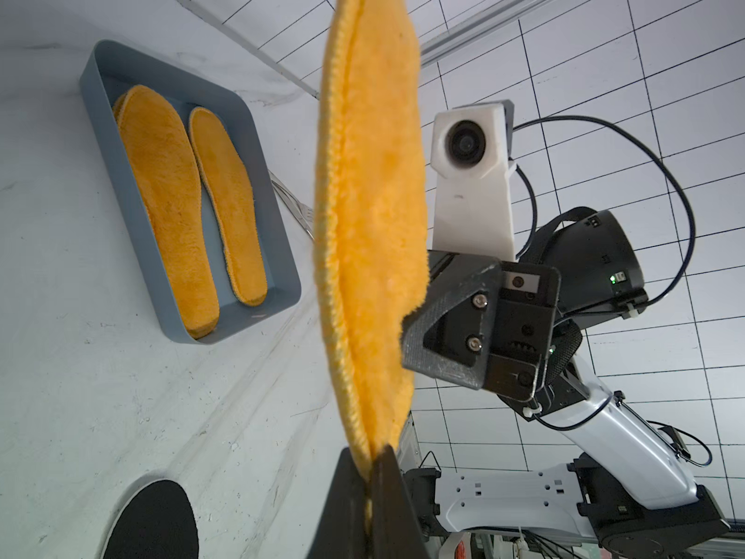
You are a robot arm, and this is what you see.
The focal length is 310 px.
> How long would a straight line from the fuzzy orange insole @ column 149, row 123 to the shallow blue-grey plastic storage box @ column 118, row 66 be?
Approx. 0.049 metres.
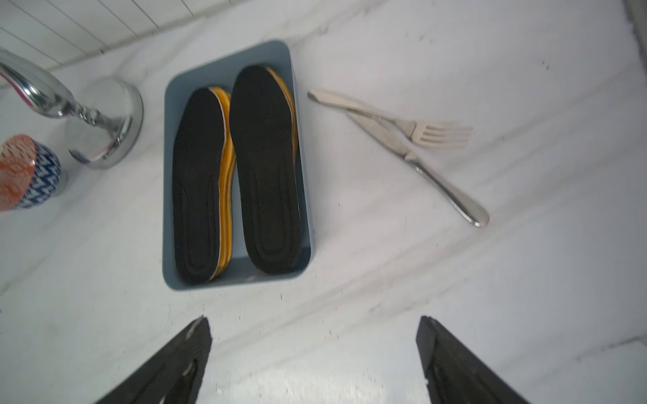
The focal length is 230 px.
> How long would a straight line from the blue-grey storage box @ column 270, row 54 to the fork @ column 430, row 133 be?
Approx. 0.224 metres.
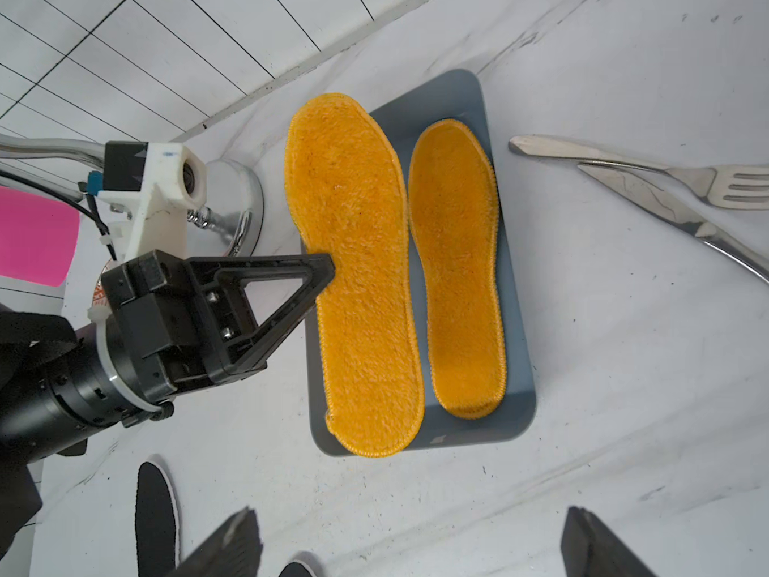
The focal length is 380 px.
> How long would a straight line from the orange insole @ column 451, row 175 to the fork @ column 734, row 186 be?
Approx. 0.192 metres.
